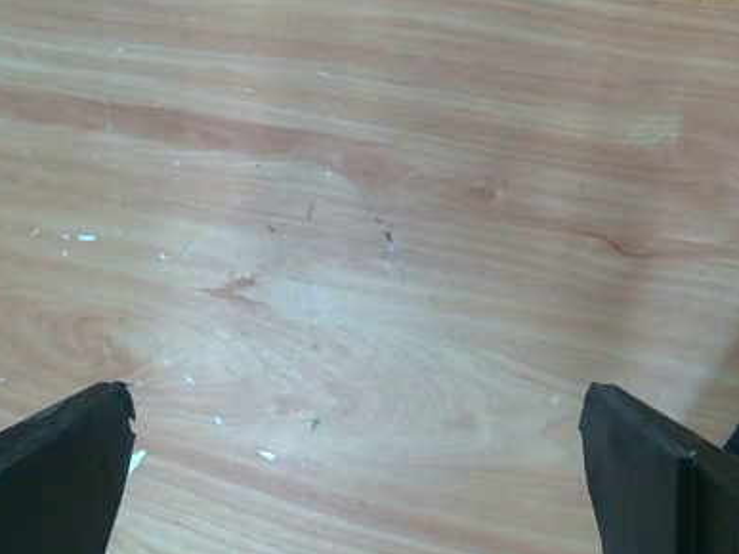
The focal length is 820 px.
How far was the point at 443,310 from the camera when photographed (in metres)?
0.325

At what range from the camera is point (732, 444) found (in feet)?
0.844

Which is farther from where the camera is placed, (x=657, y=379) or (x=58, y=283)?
(x=58, y=283)

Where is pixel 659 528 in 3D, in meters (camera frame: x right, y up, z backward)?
(0.038, -0.033, -0.106)

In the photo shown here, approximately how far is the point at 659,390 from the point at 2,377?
0.288 metres

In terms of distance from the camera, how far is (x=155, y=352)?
0.358 m

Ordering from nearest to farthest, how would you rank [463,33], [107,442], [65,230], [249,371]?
[107,442] → [463,33] → [249,371] → [65,230]

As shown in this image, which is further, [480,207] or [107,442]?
[480,207]

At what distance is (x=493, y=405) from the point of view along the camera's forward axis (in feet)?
1.050

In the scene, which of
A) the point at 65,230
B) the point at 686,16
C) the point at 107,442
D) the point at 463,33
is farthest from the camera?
the point at 65,230

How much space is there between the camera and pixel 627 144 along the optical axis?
0.305 m

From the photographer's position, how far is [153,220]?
35.8 centimetres

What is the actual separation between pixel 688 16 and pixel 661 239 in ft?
0.269

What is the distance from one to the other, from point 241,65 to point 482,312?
143 mm

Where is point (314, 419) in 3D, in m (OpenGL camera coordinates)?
(-0.023, -0.059, -0.340)

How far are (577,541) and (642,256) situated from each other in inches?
4.40

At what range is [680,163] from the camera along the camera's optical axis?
30.1cm

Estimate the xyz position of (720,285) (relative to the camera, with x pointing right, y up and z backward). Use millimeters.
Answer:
(129, -3, -297)

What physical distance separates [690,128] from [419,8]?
11.4 cm

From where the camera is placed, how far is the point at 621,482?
0.124 m

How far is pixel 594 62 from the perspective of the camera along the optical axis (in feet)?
1.011

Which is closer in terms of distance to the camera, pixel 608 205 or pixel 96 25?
pixel 608 205

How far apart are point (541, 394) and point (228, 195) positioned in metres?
0.152
